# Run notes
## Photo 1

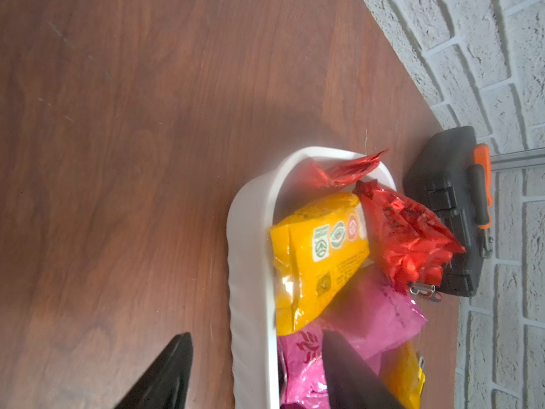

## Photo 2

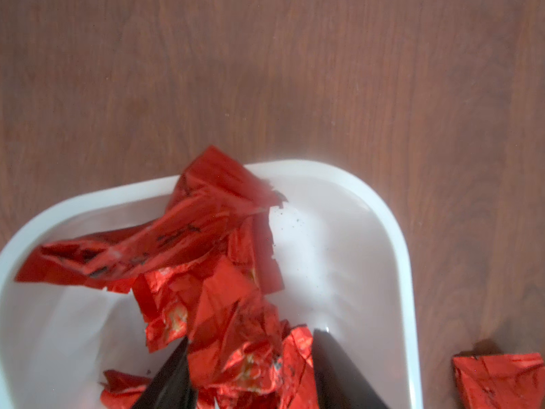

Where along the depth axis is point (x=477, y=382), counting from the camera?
Point (x=477, y=382) sits about 177 mm away.
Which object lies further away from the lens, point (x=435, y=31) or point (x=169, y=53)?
Point (x=435, y=31) sits farther back.
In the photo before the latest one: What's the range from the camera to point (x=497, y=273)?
About 581 mm.
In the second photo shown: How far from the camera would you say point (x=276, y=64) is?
Somewhere near 149 mm.
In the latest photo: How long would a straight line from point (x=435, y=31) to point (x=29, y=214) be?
Around 289 mm, point to point.
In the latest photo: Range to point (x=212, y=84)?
The camera is 145 mm from point (x=212, y=84).
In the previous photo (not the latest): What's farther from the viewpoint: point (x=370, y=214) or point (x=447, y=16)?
Point (x=447, y=16), it's more distant.
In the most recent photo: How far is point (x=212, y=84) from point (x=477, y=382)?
Looks like 276 mm.
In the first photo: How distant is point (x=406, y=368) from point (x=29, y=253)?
It comes to 239 mm.
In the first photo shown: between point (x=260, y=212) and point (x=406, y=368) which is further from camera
That would be point (x=406, y=368).
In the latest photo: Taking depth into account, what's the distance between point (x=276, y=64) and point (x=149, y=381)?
They're about 197 mm apart.
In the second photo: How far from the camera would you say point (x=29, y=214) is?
Around 135 mm.
